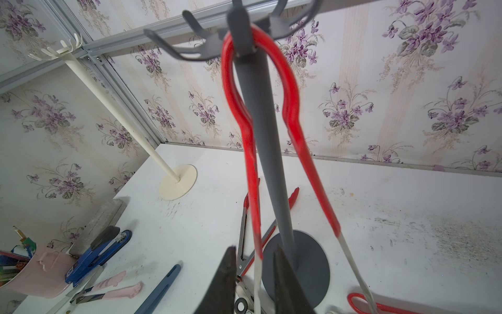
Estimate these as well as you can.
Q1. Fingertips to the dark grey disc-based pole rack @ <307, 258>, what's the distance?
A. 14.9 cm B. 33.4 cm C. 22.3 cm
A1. B

